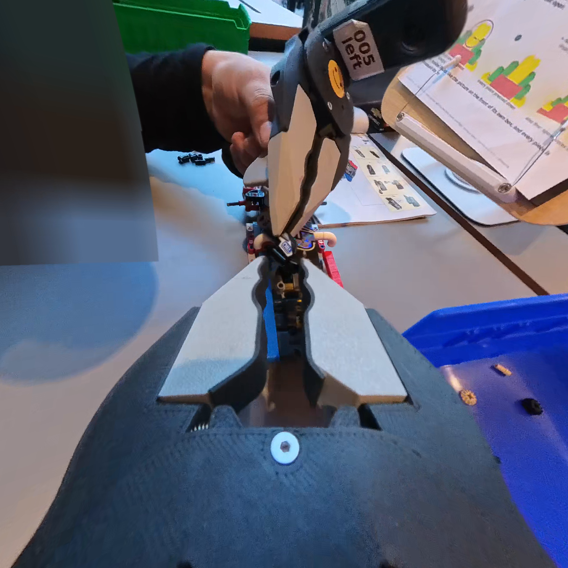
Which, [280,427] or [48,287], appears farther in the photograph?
[48,287]

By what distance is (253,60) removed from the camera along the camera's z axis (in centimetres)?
19.7

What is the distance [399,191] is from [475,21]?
0.227 meters

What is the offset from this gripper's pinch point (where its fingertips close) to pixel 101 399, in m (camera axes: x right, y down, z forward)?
(-0.137, 0.101, 0.027)

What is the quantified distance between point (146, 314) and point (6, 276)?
139 mm

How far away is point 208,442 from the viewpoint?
5.1 centimetres

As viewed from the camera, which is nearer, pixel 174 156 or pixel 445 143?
pixel 445 143

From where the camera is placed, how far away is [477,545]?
0.038 m

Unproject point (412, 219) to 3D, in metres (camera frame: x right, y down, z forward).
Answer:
(0.192, -0.096, 0.356)

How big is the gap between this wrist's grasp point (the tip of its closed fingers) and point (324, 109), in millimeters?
127

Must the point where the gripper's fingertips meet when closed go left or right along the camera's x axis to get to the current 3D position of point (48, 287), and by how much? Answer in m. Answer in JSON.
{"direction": "left", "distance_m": 0.222}

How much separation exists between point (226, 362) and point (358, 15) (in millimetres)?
235

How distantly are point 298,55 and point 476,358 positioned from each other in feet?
0.968

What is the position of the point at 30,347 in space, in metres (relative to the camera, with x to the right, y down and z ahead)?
(-0.206, 0.052, 0.194)

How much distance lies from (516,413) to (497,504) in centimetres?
24.3

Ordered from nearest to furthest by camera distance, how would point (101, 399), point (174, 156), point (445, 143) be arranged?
point (101, 399)
point (445, 143)
point (174, 156)

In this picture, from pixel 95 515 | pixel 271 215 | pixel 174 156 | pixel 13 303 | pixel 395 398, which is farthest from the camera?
pixel 174 156

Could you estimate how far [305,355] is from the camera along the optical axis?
77 mm

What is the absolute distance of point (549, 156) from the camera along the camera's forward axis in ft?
0.900

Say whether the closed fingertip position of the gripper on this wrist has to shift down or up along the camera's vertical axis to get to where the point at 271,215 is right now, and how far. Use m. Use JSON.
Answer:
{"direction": "up", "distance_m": 0.031}

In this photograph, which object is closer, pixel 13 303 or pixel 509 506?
pixel 509 506

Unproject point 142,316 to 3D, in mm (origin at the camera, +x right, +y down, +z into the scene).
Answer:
(-131, 30, 221)

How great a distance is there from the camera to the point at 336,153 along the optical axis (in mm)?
197

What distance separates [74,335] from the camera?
20.4cm

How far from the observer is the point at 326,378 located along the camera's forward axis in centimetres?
6.8

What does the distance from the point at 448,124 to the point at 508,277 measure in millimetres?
227

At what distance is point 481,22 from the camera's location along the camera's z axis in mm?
319
